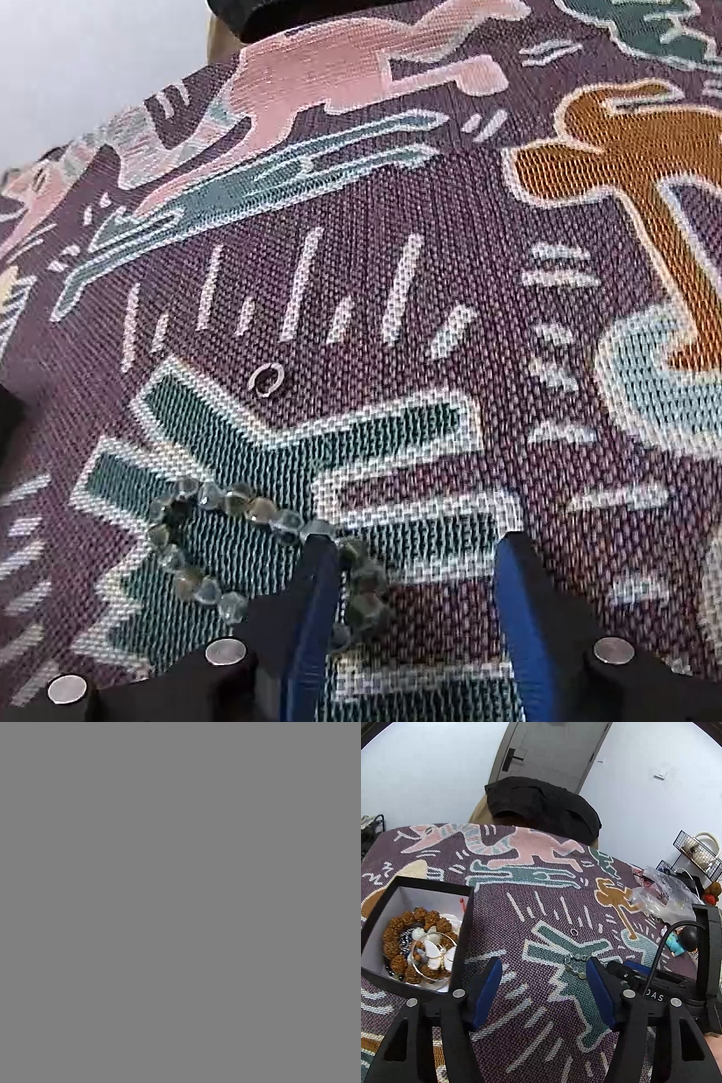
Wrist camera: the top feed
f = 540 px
How much distance separates the camera from the surface at 372,479?
1. 0.7 inches 2. 5.7 inches 3. 2.8 inches 4. 1.3 inches
Answer:
2. 5.7 inches
Which one's further back, the surface at 53,664 or the surface at 147,145?
1. the surface at 53,664 2. the surface at 147,145
Answer:
2. the surface at 147,145
Which is at less depth: the surface at 340,632 or the surface at 195,460?
1. the surface at 340,632 2. the surface at 195,460
Answer:
1. the surface at 340,632
